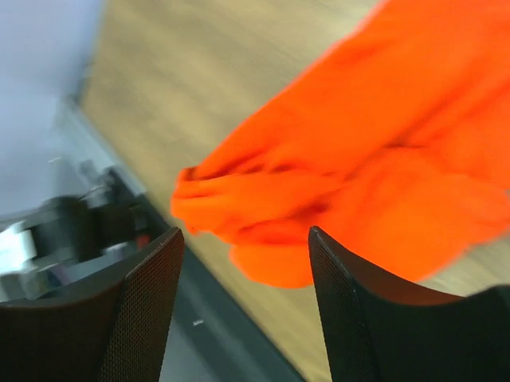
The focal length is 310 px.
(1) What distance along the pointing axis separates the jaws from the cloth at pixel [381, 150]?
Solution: 4.4 inches
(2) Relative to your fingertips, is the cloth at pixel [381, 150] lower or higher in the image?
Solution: higher
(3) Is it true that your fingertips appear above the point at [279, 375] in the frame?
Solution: yes
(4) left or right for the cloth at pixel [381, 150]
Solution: right
